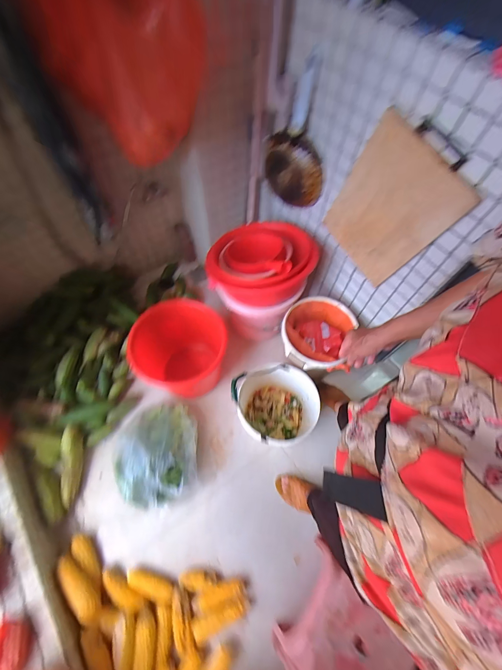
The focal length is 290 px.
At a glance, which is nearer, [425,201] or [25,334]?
[425,201]

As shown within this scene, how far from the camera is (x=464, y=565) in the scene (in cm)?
15.2

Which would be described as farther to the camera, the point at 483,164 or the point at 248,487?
the point at 248,487

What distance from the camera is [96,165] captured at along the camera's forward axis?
929mm

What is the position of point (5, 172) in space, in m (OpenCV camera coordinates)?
(-0.728, -0.483, 0.863)

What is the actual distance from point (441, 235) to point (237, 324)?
0.819 meters

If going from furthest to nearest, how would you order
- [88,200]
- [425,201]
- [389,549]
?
[88,200]
[425,201]
[389,549]

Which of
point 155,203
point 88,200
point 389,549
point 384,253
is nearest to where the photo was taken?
point 389,549

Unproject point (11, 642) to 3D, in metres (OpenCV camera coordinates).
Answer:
(-0.590, 0.757, 0.718)

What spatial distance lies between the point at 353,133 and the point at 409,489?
0.870 meters

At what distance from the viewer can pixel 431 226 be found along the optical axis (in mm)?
679

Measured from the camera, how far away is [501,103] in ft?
1.627

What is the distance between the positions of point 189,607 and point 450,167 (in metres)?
1.333

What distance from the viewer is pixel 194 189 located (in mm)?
1091

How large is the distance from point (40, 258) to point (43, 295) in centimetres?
13.9

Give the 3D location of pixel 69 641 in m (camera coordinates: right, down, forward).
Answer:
(-0.487, 0.822, 0.780)

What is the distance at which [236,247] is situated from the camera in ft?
3.480

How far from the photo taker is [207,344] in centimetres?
119.8

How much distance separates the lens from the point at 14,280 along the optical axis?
108.6cm

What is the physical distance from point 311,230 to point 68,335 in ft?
3.458

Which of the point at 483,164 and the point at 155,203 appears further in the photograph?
the point at 155,203

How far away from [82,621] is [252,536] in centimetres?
53.5

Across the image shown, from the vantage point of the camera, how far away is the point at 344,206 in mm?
867
